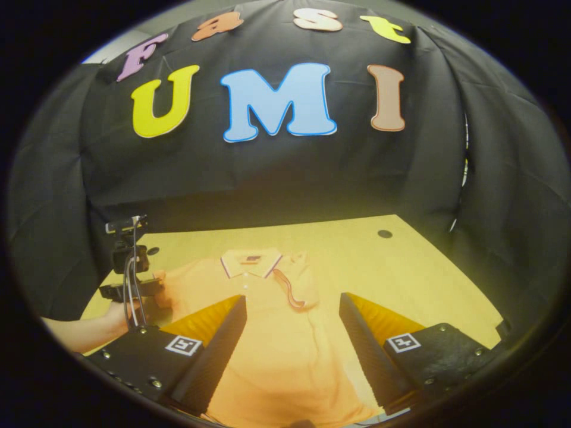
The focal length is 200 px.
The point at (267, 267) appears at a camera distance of 0.467 metres.
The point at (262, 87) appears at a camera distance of 0.463 metres.
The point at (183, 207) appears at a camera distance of 0.624 metres.
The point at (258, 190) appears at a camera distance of 0.615 metres.
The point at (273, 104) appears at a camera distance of 0.488 metres.
